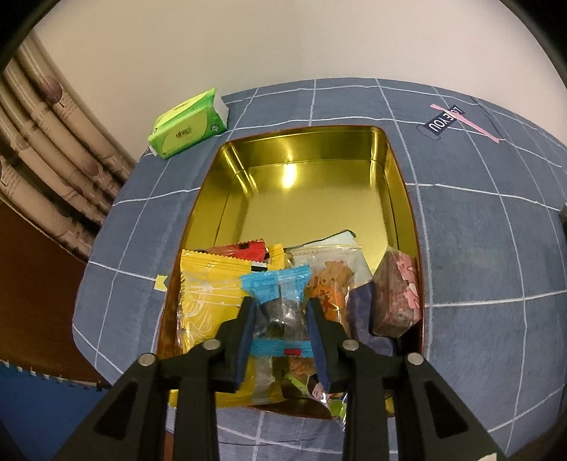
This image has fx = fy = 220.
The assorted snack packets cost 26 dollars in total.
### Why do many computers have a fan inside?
The fan moves air through the computer to carry heat away from parts such as the processor.

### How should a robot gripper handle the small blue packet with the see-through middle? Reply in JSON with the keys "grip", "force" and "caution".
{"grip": "pinch the packet from both sides", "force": "gentle", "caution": "avoid squeezing hard enough to burst the wrapper or crush what is inside"}

### What's the z-distance of the green tissue pack seen at (x=187, y=124) from the camera?
290 mm

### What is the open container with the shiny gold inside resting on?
It is resting on a dark blue-grey cloth with a pattern of pale lines.

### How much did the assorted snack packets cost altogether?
They cost 26 dollars altogether.

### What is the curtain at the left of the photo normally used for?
A curtain is normally used to cover a window or opening to block light and give privacy.

